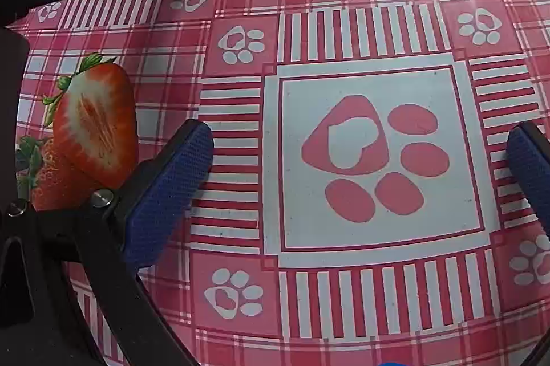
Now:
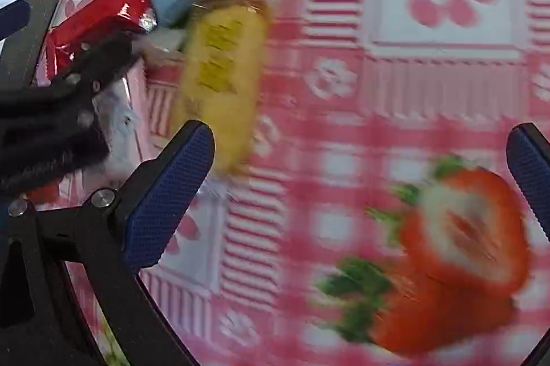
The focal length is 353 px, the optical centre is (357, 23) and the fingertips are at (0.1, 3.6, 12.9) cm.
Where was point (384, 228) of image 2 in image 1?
[46, 111]
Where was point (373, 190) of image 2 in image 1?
[48, 81]
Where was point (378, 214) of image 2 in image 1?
[46, 99]
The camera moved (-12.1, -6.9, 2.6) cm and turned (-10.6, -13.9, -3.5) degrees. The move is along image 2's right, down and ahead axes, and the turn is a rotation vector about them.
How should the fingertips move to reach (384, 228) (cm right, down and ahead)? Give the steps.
Match in image 1: (46, 111)
Lens distortion: too large to triangulate
Depth by eye ≈ 11.7 cm
Right of the camera ≈ 1.0 cm
Down from the camera ≈ 7.8 cm
From the fingertips = (right, down, depth) − fingertips = (1.0, 7.8, 11.7) − (0.1, 3.6, 12.9) = (0.9, 4.2, -1.2) cm
Between the fingers? no
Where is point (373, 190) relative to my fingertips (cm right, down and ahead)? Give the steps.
Match in image 1: (48, 81)
Lens distortion: too large to triangulate
Depth by eye ≈ 12.4 cm
Right of the camera ≈ 0.6 cm
Down from the camera ≈ 6.4 cm
From the fingertips = (right, down, depth) − fingertips = (0.6, 6.4, 12.4) − (0.1, 3.6, 12.9) = (0.5, 2.8, -0.5) cm
Between the fingers? no
